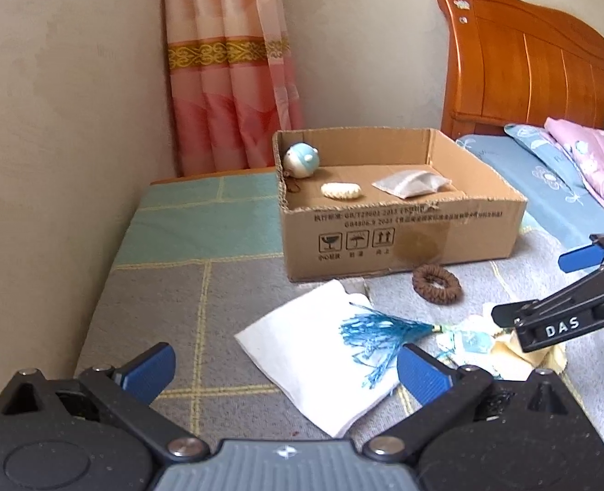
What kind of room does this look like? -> It looks like a bedroom, with a bed and a curtain in view.
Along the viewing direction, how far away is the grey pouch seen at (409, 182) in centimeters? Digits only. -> 41.5
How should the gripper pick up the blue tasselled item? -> Gently, by its stem end rather than the loose strands.
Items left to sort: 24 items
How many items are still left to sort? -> 24 items
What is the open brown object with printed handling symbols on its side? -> It is a cardboard box.
